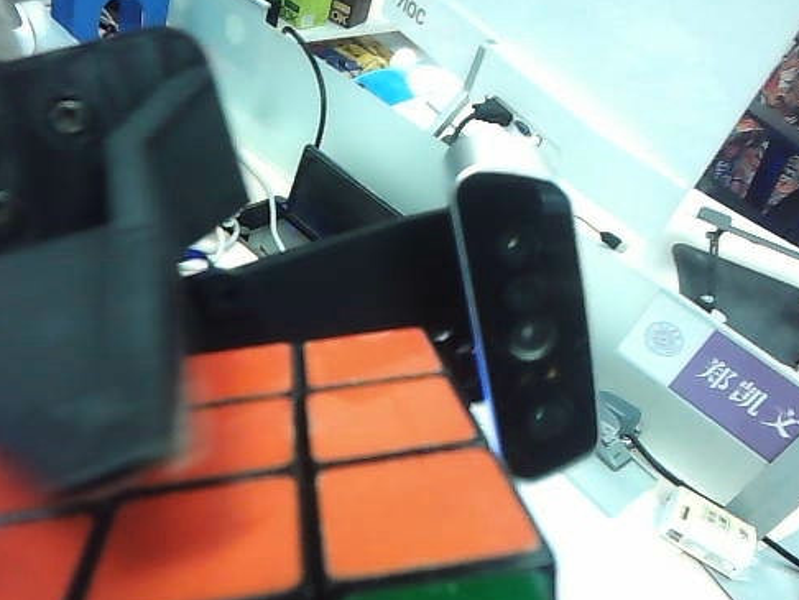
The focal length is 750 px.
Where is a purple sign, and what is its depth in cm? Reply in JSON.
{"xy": [725, 382], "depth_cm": 69.4}
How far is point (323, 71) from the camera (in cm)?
87.1
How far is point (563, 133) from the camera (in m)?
0.866
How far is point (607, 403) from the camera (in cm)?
75.1
